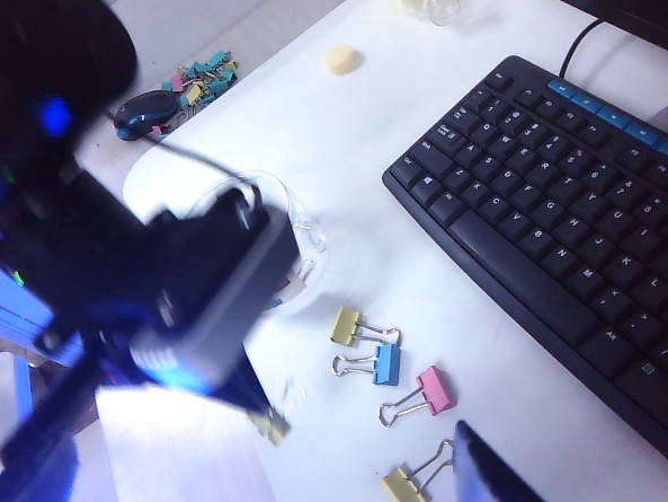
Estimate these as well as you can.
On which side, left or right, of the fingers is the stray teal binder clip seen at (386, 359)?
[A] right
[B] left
A
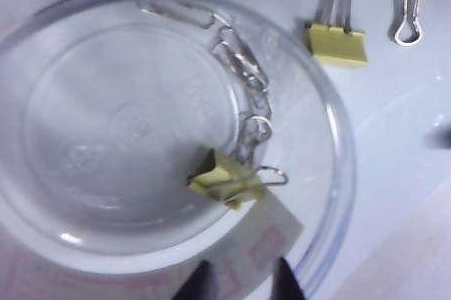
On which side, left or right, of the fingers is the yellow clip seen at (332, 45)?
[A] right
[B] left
A
